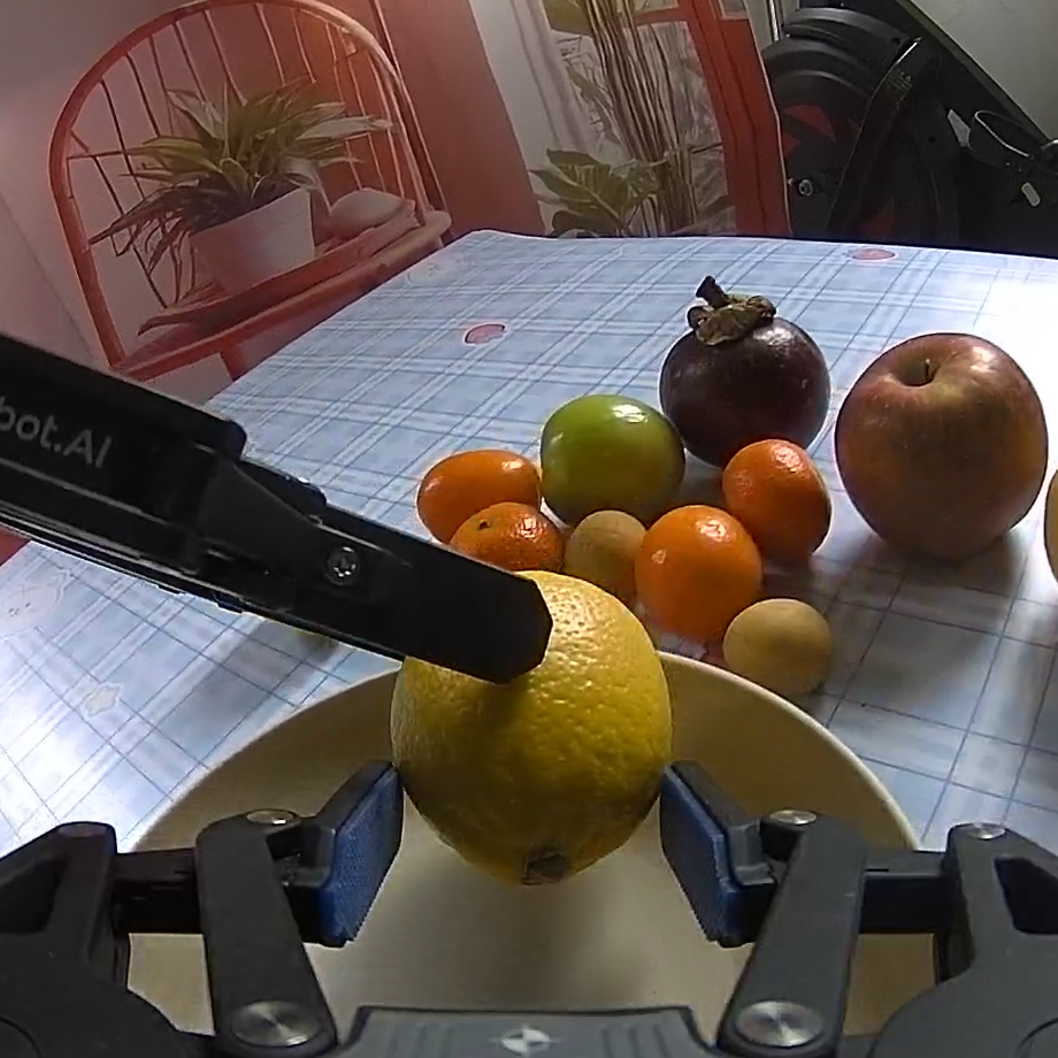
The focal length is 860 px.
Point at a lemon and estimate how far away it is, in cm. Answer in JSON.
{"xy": [534, 774], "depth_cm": 13.4}
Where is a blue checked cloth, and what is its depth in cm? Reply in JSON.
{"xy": [61, 707], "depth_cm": 32.0}
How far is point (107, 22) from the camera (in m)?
0.703
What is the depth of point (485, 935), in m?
0.183
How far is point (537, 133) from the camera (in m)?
0.979
